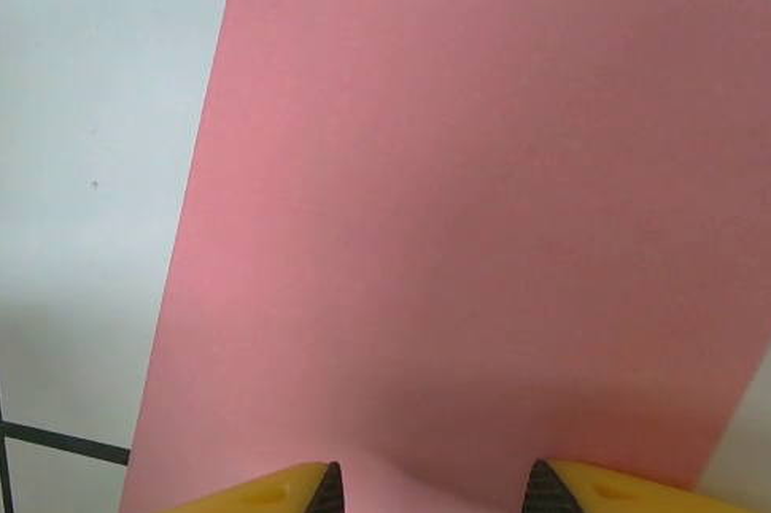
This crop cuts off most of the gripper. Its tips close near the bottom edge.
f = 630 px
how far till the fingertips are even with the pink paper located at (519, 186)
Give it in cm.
1.5 centimeters forward.

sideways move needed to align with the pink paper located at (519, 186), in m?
That's 0.010 meters right.

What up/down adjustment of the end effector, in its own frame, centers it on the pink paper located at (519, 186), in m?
You'd move 0.043 meters up.

